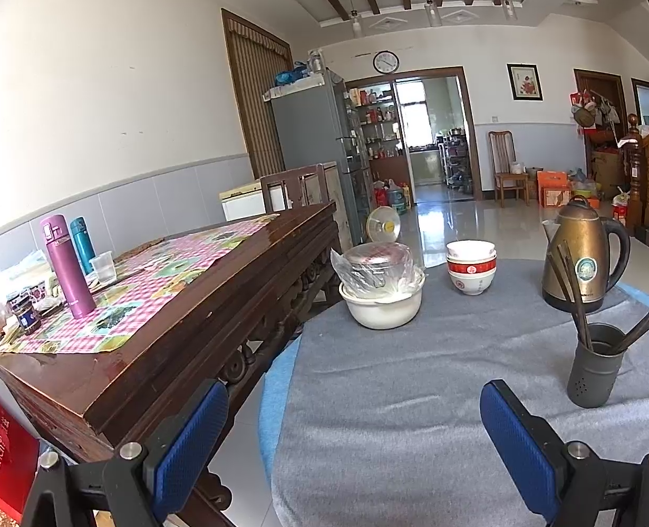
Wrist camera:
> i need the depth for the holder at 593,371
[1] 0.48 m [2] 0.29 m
2
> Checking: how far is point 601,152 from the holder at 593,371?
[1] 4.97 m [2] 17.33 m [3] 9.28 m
1
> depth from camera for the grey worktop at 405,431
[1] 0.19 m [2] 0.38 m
2
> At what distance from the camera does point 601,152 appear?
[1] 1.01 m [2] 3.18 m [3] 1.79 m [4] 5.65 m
2
